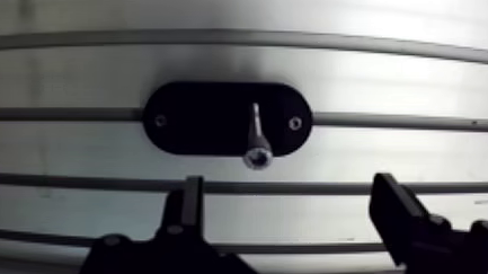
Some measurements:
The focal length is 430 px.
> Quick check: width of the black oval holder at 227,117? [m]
Looks like 0.045 metres.
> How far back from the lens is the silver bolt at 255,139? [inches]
The depth is 9.0 inches.
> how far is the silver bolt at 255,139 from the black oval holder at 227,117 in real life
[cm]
approx 3.5 centimetres
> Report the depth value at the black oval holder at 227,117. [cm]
Looks like 25.7 centimetres.
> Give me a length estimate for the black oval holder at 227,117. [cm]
Approximately 10.4 centimetres.
